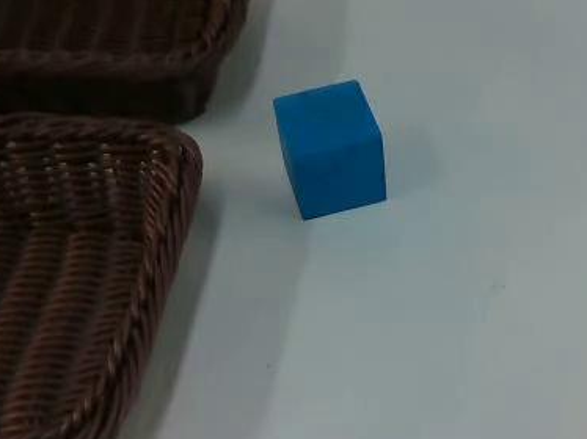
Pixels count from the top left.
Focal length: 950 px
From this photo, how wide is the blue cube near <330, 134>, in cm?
5.1 centimetres.

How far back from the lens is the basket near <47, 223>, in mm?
509 millimetres.

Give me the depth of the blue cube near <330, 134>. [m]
0.495 metres.

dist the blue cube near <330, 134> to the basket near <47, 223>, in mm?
158 millimetres.

